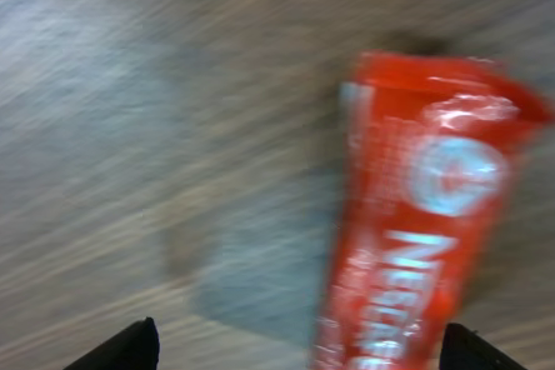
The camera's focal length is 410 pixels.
The red packet near <445, 119>: lateral and vertical shift needed to align the TCP in millimetres?
Answer:
24 millimetres to the right, then 54 millimetres up
